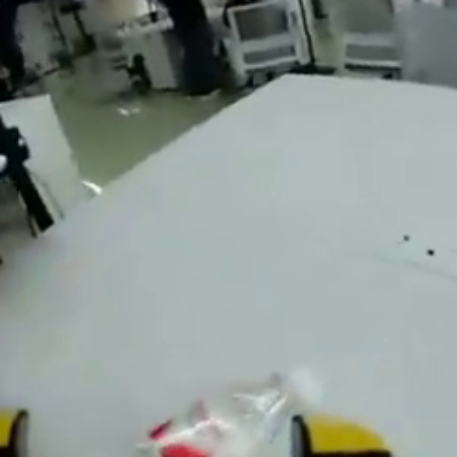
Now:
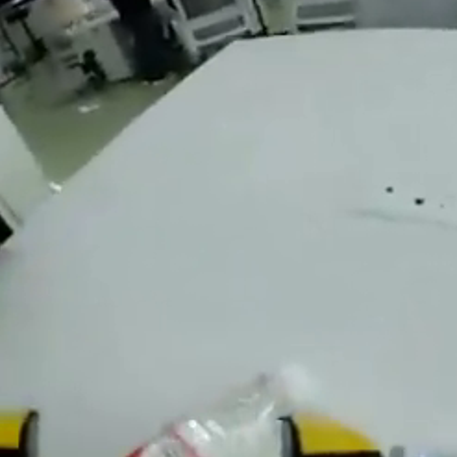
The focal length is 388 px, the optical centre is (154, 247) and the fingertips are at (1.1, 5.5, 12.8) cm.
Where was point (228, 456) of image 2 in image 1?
[244, 435]
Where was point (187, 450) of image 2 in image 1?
[209, 423]
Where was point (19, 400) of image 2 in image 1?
[33, 385]
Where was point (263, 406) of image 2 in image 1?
[276, 401]
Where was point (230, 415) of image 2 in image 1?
[248, 403]
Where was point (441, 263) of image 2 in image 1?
[441, 309]
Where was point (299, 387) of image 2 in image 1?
[308, 391]
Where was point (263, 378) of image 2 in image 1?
[277, 377]
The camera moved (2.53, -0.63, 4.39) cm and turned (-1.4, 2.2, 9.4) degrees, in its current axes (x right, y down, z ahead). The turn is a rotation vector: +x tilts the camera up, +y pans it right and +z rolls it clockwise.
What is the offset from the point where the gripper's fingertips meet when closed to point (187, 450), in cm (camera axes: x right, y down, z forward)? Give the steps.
Match in image 1: (209, 423)
Lens distortion: too large to triangulate
Depth ≈ 17.5 cm
Right of the camera ≈ 1.7 cm
Down from the camera ≈ 10.2 cm
Offset = (right, down, depth) - fingertips = (1.7, 10.2, 17.5) - (1.1, 5.5, 12.8) = (0.6, 4.7, 4.7) cm
Between the fingers? no
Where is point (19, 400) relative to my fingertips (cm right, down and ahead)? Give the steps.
Match in image 1: (33, 385)
Lens distortion: too large to triangulate
Depth ≈ 31.7 cm
Right of the camera ≈ -12.3 cm
Down from the camera ≈ 13.9 cm
Offset = (right, down, depth) - fingertips = (-12.3, 13.9, 31.7) - (1.1, 5.5, 12.8) = (-13.4, 8.4, 18.9) cm
Between the fingers? no
